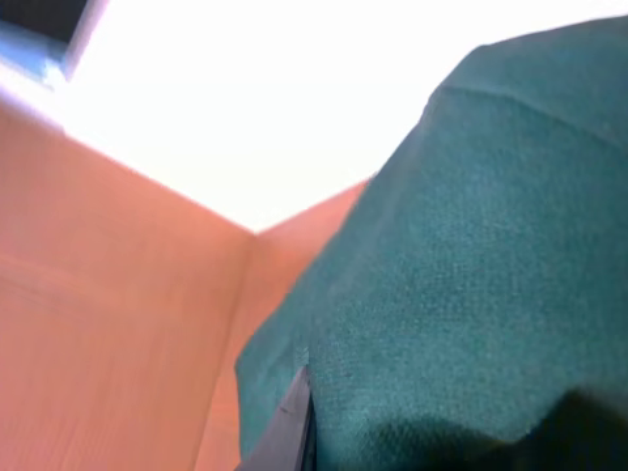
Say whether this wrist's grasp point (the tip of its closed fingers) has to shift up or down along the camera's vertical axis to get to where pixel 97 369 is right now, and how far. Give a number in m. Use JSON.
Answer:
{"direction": "down", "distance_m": 0.151}

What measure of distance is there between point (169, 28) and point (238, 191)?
0.29 meters

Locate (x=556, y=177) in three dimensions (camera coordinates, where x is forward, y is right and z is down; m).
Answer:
(0.087, 0.052, -0.012)

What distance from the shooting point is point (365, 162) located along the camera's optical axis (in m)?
0.59

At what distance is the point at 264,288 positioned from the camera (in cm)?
70.1

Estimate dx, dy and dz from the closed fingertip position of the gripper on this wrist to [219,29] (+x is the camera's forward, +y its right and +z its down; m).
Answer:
(0.367, -0.107, -0.255)

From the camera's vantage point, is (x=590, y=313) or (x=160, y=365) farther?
(x=160, y=365)

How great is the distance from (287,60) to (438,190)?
42.3 centimetres

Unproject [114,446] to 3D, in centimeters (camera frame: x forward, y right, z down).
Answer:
(59.1, -27.1, 28.8)

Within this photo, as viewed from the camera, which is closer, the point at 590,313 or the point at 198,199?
the point at 590,313

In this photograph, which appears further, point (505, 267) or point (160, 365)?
point (160, 365)

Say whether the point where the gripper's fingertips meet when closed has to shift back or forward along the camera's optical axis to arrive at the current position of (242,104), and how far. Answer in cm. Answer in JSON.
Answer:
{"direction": "forward", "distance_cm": 45.1}

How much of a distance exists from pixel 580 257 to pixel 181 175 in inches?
27.18

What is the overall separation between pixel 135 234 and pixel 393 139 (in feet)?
1.38

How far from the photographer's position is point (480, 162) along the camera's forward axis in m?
0.10

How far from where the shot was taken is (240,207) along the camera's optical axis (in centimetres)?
75.3

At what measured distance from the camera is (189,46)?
489mm

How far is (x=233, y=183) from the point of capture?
2.291ft

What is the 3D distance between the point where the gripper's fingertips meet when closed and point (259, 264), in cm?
66.4

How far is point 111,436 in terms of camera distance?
59.3cm

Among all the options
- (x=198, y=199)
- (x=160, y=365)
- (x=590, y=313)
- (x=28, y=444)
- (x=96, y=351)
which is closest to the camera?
(x=590, y=313)

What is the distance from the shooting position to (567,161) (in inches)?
3.43

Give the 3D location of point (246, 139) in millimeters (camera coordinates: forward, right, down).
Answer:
(600, -93, -134)

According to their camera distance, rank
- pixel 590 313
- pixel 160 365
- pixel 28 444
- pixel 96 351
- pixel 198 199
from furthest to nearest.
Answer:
pixel 198 199 → pixel 160 365 → pixel 96 351 → pixel 28 444 → pixel 590 313

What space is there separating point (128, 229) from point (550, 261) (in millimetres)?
681

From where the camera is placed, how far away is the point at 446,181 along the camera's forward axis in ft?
0.32

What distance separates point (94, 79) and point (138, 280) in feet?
0.95
